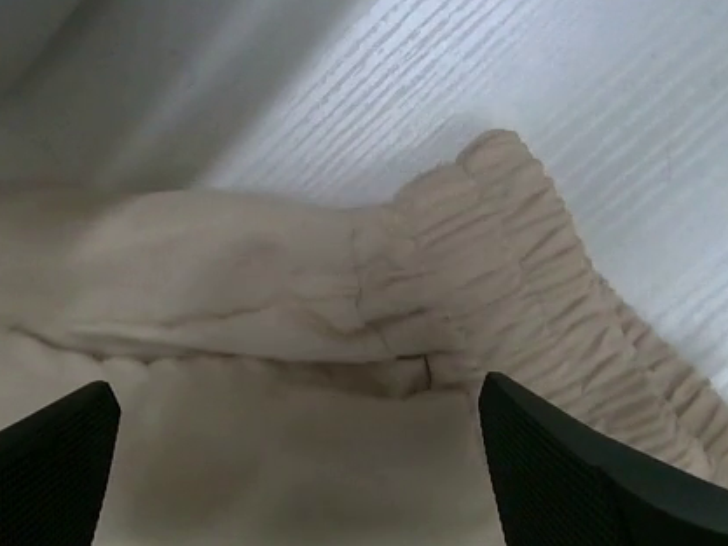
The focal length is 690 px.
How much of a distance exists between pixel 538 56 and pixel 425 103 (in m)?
0.030

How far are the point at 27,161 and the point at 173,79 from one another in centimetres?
5.0

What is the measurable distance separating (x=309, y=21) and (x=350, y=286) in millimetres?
69

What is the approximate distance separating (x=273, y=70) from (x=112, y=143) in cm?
5.0

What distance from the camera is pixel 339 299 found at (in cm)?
18.0

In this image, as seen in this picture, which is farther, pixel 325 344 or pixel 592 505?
pixel 325 344

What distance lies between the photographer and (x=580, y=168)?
177mm

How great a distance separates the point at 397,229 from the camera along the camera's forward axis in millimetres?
179

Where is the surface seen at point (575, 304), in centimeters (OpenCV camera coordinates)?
(5.3, 0.8, 17.6)

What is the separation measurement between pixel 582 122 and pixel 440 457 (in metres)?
0.092

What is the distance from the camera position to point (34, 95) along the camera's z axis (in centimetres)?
18.7

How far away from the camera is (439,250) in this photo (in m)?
0.176

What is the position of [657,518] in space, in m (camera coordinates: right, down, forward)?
(0.031, 0.026, 0.074)

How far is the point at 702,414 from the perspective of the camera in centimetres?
17.9

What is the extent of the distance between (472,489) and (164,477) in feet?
0.271

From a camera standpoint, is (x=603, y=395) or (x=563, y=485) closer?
(x=563, y=485)

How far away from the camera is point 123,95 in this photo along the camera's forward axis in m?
0.186

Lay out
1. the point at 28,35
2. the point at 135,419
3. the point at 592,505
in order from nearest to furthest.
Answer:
the point at 592,505 → the point at 28,35 → the point at 135,419

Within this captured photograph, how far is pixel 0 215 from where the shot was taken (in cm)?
19.1

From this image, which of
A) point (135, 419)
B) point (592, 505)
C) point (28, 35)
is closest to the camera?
point (592, 505)

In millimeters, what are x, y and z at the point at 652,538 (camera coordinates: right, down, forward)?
(30, 28, 72)

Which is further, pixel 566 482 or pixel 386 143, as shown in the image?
pixel 386 143

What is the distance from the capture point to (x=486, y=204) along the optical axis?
17.6 cm
